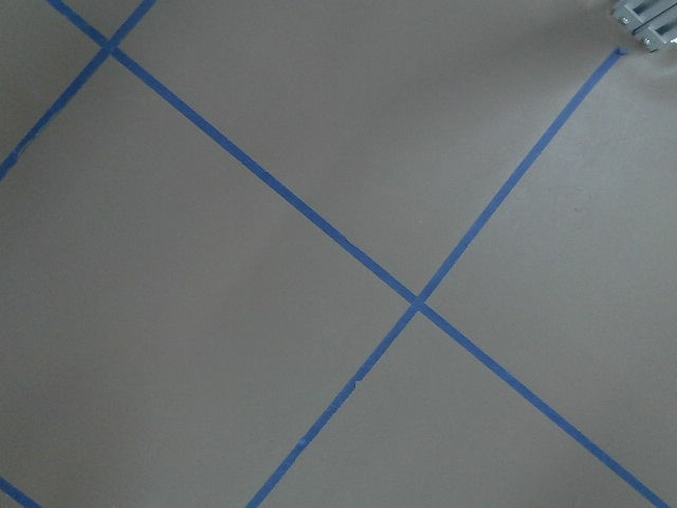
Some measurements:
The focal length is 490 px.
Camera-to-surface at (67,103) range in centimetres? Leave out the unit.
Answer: 47.6
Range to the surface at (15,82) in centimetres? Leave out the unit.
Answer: 47.1
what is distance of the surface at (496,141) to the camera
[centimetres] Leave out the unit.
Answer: 51.6
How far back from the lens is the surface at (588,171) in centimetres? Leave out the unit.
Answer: 52.5
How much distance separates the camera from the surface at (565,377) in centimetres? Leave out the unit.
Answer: 52.5
